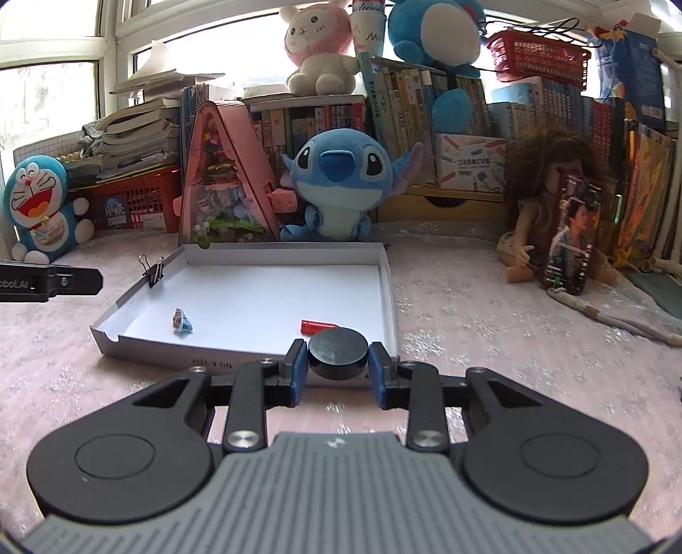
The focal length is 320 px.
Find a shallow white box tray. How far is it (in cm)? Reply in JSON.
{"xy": [245, 298], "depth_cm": 37.0}
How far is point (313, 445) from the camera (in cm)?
5.5
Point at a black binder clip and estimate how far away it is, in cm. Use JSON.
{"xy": [152, 274], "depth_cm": 36.7}
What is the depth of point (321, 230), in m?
0.456
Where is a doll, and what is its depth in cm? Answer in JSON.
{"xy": [545, 152], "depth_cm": 36.0}
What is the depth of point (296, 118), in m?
0.539
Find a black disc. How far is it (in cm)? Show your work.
Position in the image: (337, 353)
Endpoints: (308, 353), (368, 353)
Size in pixels = 368 - 308 = 60 px
Real size ≈ 2.4 cm
Depth = focal length × real size / size in pixels = 320 × 2.4 / 60 = 12.8 cm
